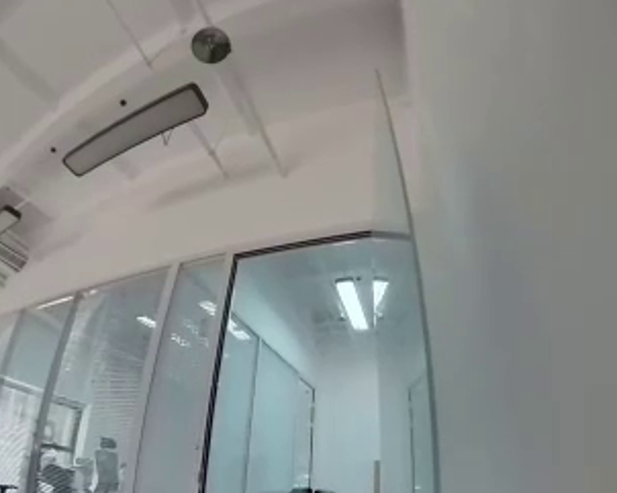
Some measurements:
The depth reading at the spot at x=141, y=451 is 1.3 m.
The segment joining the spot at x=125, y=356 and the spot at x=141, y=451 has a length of 0.7 m.
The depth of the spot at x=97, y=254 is 2.6 m.
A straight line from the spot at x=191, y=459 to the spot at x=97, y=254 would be 2.2 m long.
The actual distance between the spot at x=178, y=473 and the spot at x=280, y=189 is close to 1.9 m.
